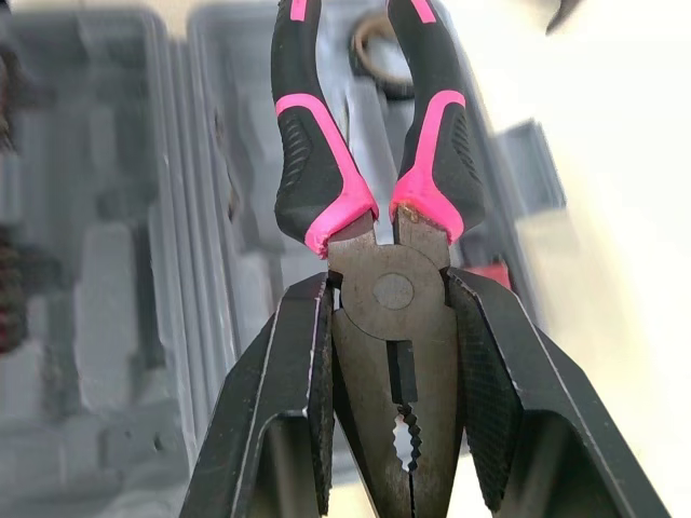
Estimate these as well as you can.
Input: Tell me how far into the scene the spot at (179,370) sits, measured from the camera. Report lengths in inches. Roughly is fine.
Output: 6 in
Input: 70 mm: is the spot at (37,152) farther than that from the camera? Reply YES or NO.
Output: YES
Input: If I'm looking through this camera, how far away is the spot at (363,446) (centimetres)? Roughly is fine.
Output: 7 cm
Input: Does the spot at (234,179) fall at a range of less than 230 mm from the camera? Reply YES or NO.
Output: YES
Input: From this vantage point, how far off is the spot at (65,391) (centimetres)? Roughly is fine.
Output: 15 cm
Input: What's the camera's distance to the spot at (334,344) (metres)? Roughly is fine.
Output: 0.08 m
